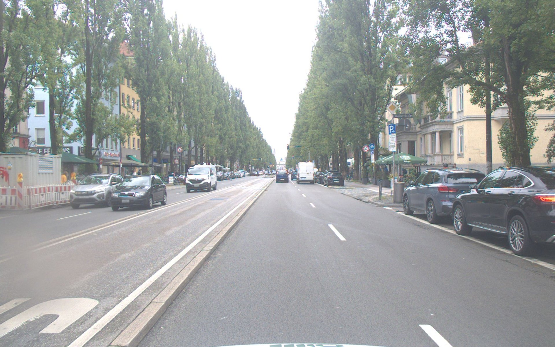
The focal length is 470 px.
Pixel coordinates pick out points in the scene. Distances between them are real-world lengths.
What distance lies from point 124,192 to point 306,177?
3732 cm

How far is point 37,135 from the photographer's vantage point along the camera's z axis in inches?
2017

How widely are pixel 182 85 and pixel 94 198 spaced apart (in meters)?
56.5

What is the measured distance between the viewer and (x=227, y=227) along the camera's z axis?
466 inches

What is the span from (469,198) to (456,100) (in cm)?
3474

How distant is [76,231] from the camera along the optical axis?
41.3ft

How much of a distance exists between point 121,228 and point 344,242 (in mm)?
5824

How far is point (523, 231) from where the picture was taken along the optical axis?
28.4 ft

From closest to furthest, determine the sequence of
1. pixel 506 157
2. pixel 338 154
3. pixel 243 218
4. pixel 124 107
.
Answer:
pixel 243 218 < pixel 506 157 < pixel 124 107 < pixel 338 154

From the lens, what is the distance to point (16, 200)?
1998 centimetres

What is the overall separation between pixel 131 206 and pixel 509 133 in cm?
1600

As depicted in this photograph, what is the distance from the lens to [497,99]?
20.5 m

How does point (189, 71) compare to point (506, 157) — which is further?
point (189, 71)

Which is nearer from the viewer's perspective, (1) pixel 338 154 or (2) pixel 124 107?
(2) pixel 124 107

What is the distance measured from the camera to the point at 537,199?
8.23 m

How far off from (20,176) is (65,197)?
4.11 metres

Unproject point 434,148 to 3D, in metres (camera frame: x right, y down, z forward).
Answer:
(16.16, -2.22, 49.61)

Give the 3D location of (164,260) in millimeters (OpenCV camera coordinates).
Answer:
(-1866, 1362, 7440)

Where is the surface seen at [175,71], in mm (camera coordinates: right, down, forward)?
(-14635, -12858, 63773)

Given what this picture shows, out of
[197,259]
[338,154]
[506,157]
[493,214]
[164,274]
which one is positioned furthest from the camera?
[338,154]

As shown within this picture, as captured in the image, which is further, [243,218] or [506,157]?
[506,157]

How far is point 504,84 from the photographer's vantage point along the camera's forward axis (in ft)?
68.1

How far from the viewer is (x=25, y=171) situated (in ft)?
68.5
